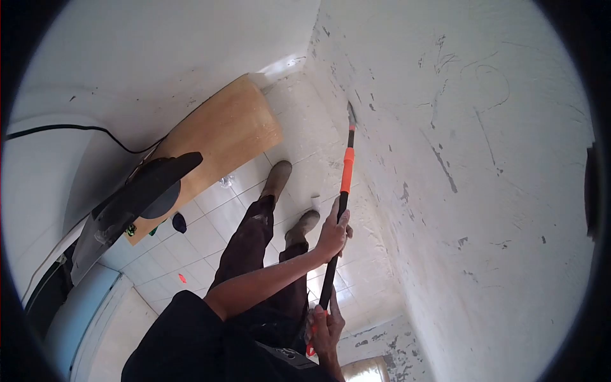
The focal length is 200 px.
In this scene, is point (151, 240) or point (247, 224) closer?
point (247, 224)

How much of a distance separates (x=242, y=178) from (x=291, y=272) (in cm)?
87.4

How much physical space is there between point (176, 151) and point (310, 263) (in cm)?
69.1

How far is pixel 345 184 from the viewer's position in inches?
20.45

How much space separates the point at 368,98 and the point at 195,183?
73.9 cm

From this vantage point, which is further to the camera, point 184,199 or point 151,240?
point 151,240

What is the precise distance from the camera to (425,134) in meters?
0.275

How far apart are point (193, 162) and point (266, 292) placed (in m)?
0.498

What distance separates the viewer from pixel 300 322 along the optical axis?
46.2 centimetres

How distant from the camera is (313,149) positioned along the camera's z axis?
112.2cm

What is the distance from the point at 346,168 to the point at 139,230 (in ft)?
3.653

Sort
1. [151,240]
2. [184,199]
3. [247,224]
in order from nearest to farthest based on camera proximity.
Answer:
[247,224] < [184,199] < [151,240]

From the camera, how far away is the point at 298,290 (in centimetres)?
64.7

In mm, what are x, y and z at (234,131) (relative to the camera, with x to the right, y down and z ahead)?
(-253, -226, 687)

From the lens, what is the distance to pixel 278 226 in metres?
1.302

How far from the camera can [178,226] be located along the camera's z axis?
1.284 m

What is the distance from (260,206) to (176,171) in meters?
0.431

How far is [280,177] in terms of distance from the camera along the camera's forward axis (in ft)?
3.696

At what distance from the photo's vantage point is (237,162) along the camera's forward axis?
2.454ft

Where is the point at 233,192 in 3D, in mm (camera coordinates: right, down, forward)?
(-433, 7, 1184)

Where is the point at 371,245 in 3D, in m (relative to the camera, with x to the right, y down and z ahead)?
(0.541, 0.413, 1.409)

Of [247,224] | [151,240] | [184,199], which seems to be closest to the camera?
[247,224]

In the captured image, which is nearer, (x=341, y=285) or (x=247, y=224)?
(x=247, y=224)
